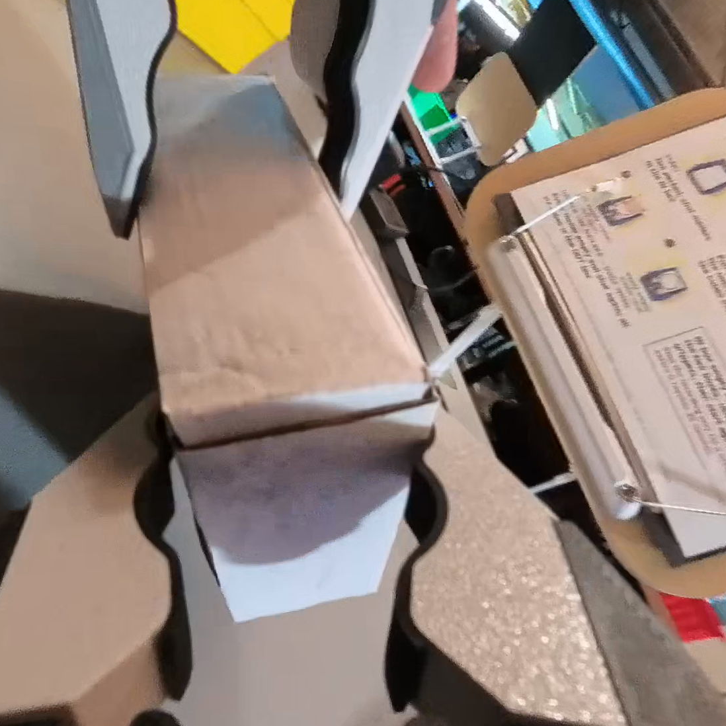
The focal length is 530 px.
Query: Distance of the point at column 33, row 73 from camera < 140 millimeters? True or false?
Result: False
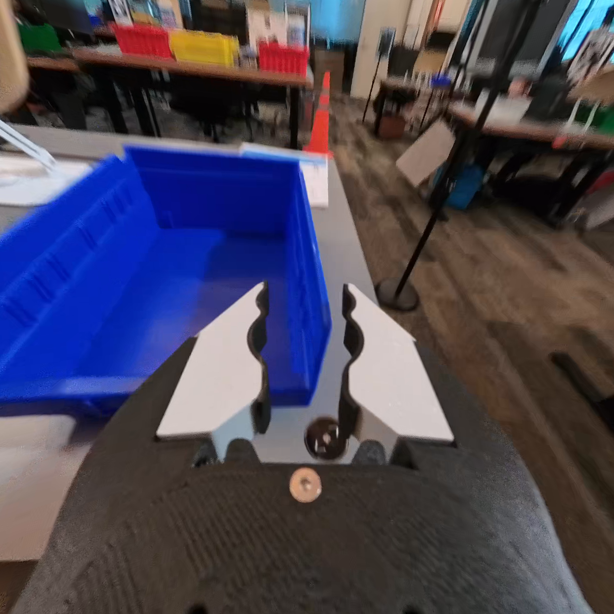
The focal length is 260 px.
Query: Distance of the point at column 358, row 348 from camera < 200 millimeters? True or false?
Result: True
